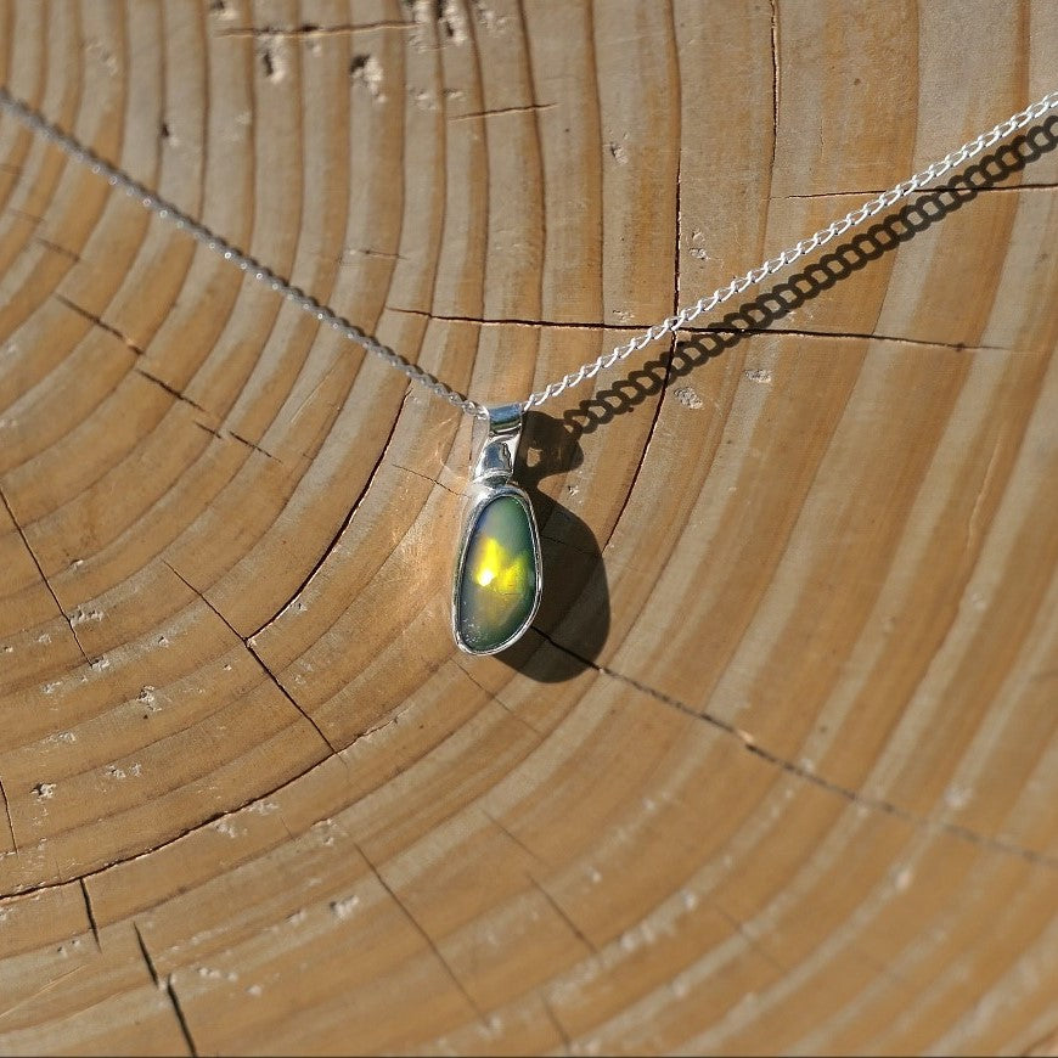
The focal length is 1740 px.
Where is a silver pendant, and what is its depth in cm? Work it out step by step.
Location: (496, 545)
Edges: (491, 652), (506, 404)
Apparent span = √((506 - 491)² + (652 - 404)²) = 248 px
Physical span ≈ 2.2 cm
Distance = focal length · physical span / apparent span = 1740 · 2.2 / 248 = 15.4 cm
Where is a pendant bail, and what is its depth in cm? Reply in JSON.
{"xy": [497, 445], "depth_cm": 15.3}
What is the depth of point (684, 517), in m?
0.147
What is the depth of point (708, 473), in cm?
14.8
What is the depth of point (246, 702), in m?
0.151
